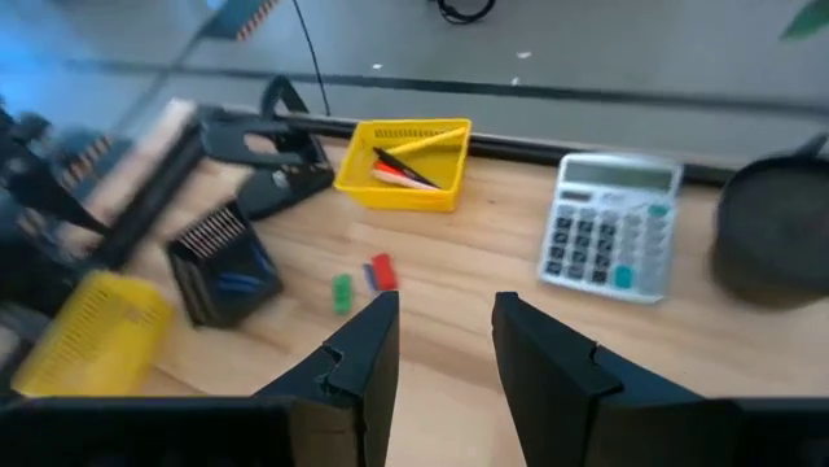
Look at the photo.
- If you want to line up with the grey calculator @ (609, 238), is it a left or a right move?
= right
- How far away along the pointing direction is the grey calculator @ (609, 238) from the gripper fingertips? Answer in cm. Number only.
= 30.3
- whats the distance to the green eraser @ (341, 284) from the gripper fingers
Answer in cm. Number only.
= 40.5
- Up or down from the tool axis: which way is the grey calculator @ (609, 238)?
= down
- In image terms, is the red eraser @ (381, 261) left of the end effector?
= Yes
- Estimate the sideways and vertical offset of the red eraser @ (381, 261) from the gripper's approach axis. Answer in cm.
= 4.6 left, then 14.9 down
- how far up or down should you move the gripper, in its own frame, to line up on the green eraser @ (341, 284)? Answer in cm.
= 17.4 down
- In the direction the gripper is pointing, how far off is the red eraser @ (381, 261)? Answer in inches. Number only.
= 14.4
